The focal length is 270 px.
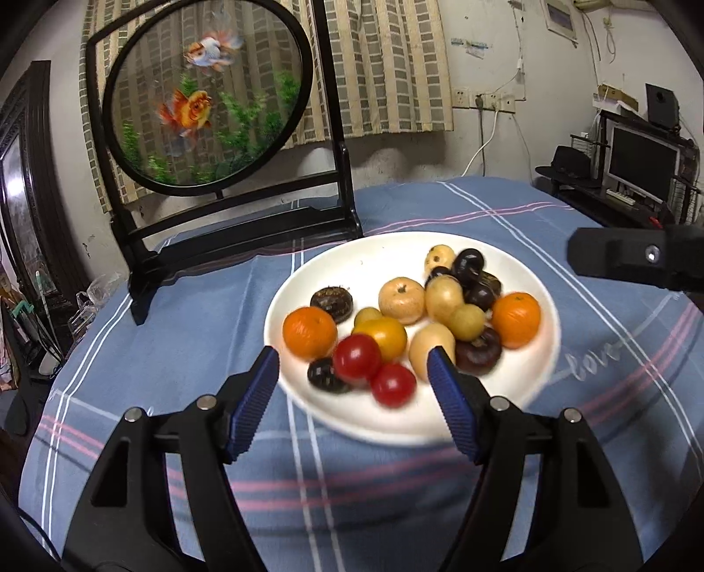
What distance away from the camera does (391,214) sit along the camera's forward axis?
1.407 ft

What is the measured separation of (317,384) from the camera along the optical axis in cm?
17.4

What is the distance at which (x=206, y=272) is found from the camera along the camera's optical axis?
37.1 centimetres

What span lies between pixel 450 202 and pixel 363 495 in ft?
1.430

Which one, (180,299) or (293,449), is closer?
(293,449)

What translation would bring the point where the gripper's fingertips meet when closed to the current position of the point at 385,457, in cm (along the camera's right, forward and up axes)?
(2.2, 1.5, -8.1)

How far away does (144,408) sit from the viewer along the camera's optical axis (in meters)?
0.174

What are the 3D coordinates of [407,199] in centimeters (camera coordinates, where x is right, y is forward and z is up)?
(10.1, 47.0, 14.5)

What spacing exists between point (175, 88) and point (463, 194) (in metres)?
0.494

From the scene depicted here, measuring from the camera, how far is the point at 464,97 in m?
0.841

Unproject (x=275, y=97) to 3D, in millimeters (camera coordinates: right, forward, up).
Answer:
(-96, 273, 227)

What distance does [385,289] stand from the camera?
9.38 inches

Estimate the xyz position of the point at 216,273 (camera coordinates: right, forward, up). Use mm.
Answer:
(-200, 365, 8)

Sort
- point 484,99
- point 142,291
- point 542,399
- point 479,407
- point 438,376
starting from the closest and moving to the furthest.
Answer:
point 479,407 → point 438,376 → point 542,399 → point 142,291 → point 484,99

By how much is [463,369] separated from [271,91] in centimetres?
36.1

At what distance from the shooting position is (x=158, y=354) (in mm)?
235

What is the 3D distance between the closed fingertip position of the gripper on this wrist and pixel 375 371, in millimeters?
45

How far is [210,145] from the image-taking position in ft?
0.926

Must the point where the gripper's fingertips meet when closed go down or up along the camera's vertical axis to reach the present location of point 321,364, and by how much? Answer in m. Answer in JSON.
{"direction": "down", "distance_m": 0.025}

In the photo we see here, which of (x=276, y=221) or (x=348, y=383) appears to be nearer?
(x=348, y=383)

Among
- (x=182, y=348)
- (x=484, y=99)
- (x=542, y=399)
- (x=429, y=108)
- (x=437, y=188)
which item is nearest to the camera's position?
(x=542, y=399)

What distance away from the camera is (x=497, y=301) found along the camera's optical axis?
197mm

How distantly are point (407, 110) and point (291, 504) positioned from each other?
92.8 centimetres

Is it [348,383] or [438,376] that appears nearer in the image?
[438,376]

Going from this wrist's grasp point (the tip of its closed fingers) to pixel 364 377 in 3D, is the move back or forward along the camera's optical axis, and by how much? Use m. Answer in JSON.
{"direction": "forward", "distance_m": 0.033}

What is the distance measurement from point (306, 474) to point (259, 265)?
11.03 inches

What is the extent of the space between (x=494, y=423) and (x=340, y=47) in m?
0.968
